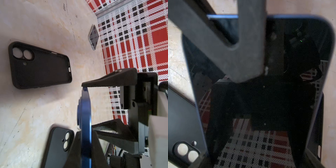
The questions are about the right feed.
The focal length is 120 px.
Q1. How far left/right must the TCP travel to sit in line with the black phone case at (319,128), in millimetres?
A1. Right: 109 mm.

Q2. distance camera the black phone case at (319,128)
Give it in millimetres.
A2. Approx. 195 mm.

